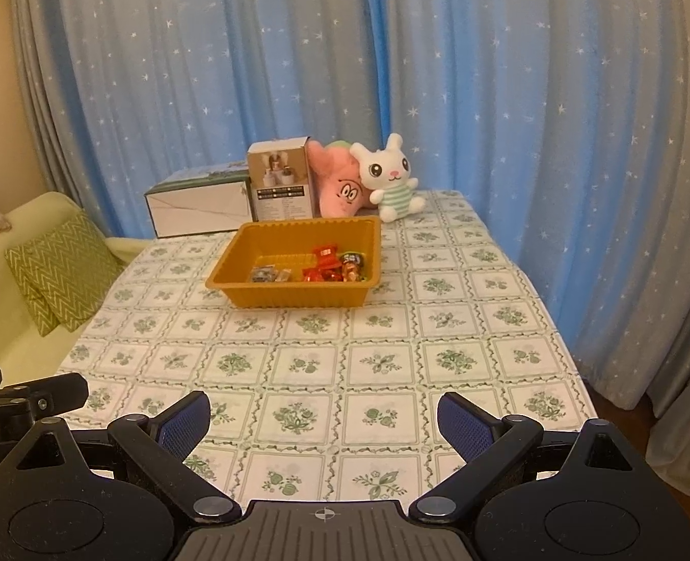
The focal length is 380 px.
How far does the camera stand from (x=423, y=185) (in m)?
1.03

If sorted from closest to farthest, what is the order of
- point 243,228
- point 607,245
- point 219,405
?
point 219,405, point 243,228, point 607,245

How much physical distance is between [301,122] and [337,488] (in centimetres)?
100.3

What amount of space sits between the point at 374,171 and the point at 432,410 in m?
0.55

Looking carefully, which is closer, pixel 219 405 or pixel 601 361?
pixel 219 405

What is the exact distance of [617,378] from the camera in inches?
45.37

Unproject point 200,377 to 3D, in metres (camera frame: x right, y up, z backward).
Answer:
(-0.202, -0.135, -0.496)

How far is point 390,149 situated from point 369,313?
0.42 meters

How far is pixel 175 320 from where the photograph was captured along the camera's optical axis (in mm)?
609

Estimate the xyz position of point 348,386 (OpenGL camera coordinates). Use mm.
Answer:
(5, -133, -466)

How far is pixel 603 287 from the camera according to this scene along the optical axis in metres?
1.09

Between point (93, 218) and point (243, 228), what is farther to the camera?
point (93, 218)

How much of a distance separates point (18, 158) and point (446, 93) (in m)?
1.80

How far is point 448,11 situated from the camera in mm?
751

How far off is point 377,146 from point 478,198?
329 mm

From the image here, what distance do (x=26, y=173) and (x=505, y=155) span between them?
1.97m

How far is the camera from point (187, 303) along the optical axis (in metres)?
0.65

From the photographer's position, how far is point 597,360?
121.9cm

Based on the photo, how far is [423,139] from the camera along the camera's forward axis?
0.95 metres

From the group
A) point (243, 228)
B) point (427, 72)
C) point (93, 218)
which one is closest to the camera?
point (243, 228)

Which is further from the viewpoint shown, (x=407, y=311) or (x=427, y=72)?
(x=427, y=72)

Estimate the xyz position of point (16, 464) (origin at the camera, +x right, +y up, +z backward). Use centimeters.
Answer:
(-6.8, -3.7, -5.0)

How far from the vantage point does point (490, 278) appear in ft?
2.10
